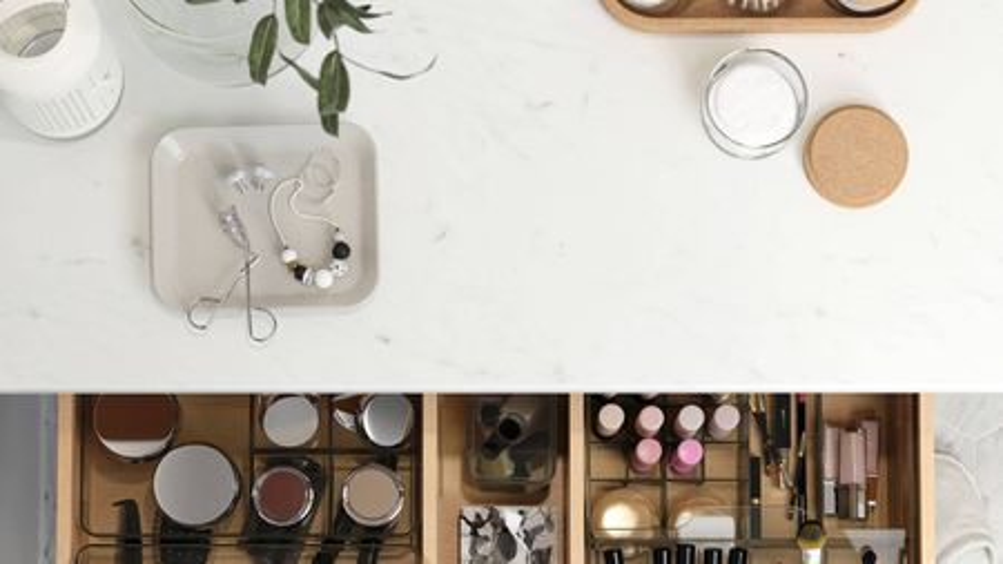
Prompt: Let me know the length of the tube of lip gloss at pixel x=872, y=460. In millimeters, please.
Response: Probably 78 millimeters.

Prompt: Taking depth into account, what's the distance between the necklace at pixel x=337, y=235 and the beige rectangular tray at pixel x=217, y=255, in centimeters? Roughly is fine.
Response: Close to 9 centimeters.

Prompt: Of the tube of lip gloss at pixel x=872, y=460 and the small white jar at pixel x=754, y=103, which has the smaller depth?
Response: The small white jar is the nearer one.

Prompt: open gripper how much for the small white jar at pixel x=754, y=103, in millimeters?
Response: 78 millimeters or so.

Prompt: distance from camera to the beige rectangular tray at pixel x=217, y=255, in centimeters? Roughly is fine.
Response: Looks like 164 centimeters.

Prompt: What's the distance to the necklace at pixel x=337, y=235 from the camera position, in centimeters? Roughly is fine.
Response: It's 163 centimeters away.

